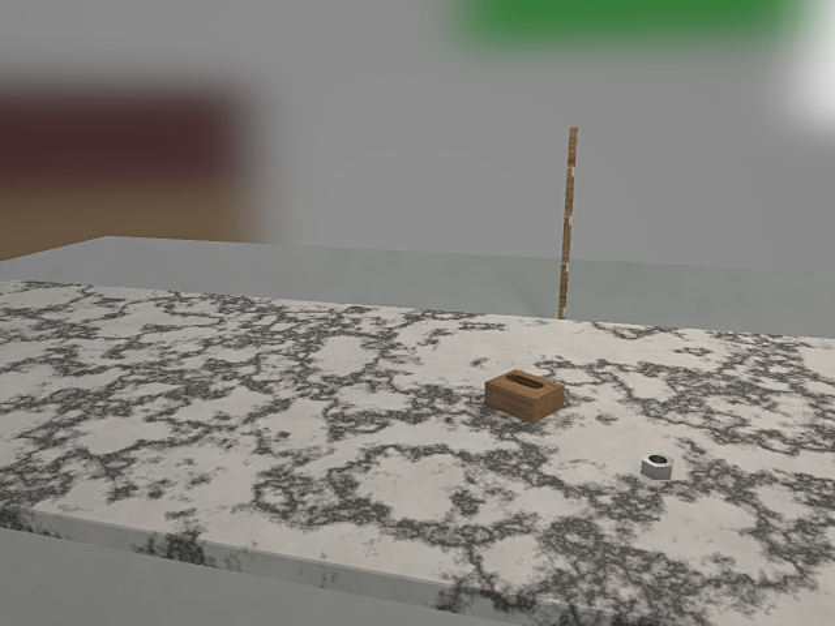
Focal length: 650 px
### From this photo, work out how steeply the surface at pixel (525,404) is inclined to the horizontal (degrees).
89

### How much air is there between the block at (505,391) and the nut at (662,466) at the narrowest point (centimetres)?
15.6

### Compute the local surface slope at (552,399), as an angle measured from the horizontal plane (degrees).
89

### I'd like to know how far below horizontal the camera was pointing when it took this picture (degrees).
17

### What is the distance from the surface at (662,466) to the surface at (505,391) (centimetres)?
23.3

